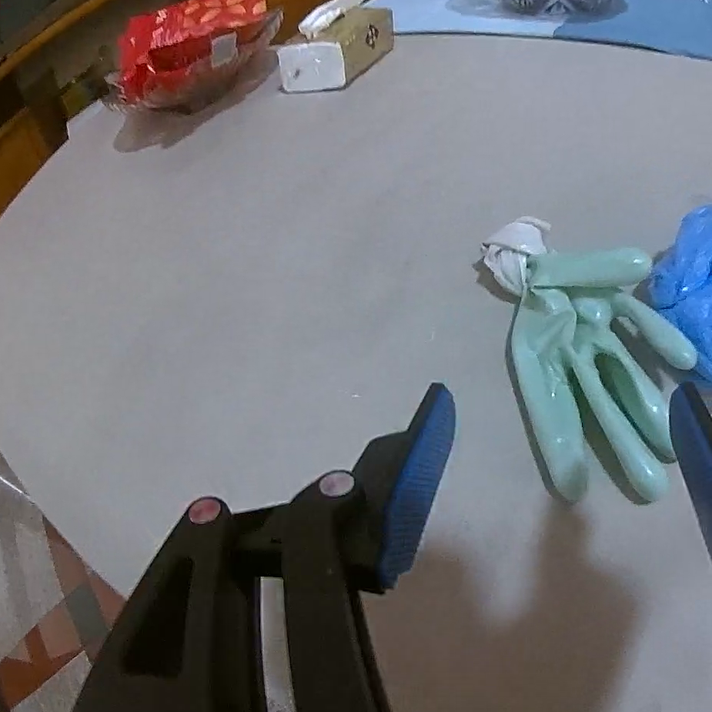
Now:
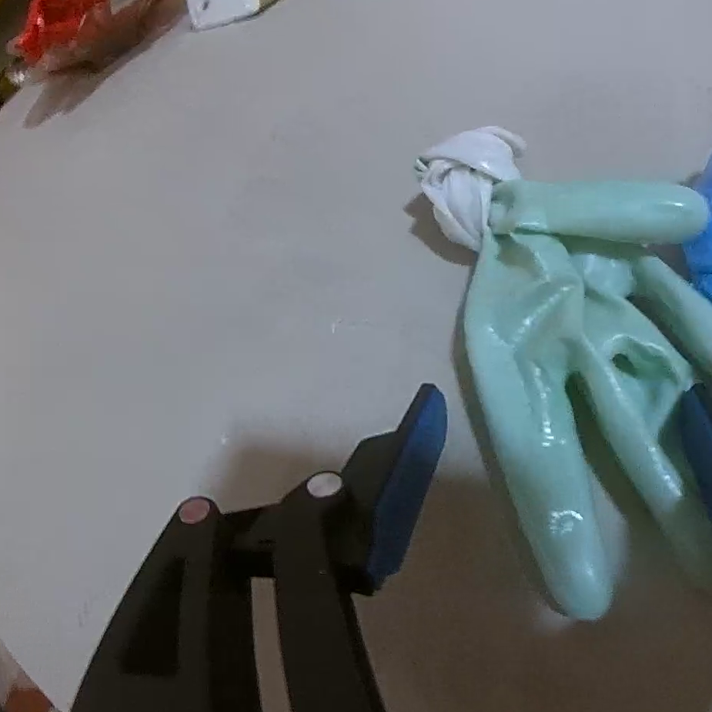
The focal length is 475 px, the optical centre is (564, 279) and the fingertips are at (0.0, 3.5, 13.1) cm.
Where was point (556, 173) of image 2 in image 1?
[573, 240]
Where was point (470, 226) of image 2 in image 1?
[515, 283]
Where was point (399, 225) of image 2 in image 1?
[468, 277]
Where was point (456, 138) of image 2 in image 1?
[503, 229]
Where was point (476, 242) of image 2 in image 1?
[519, 291]
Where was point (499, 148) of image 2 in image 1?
[532, 233]
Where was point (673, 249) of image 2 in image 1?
[642, 292]
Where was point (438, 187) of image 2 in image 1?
[494, 261]
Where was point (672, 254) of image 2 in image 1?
[642, 294]
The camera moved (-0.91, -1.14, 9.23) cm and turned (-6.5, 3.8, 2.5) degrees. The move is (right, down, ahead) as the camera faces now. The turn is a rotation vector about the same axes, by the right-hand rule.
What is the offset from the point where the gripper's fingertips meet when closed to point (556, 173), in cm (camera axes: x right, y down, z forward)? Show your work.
Match in image 1: (573, 240)
Lens distortion: too large to triangulate
Depth by eye ≈ 18.0 cm
Right of the camera = (x − centre x) × depth / focal length = (556 − 564) × 18.0 / 475 = -0.3 cm
Down from the camera = (y − centre y) × depth / focal length = (173 − 279) × 18.0 / 475 = -4.0 cm
From the fingertips = (right, down, depth) − fingertips = (-0.3, -4.0, 18.0) − (0.0, 3.5, 13.1) = (-0.3, -7.5, 4.9) cm
Would the fingertips close on that exact spot? no
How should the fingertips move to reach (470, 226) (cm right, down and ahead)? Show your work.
Match in image 1: (515, 283)
Lens distortion: too large to triangulate
Depth by eye ≈ 13.6 cm
Right of the camera = (x − centre x) × depth / focal length = (470 − 564) × 13.6 / 475 = -2.7 cm
Down from the camera = (y − centre y) × depth / focal length = (226 − 279) × 13.6 / 475 = -1.5 cm
From the fingertips = (right, down, depth) − fingertips = (-2.7, -1.5, 13.6) − (0.0, 3.5, 13.1) = (-2.7, -5.0, 0.5) cm
Would the fingertips close on that exact spot? no
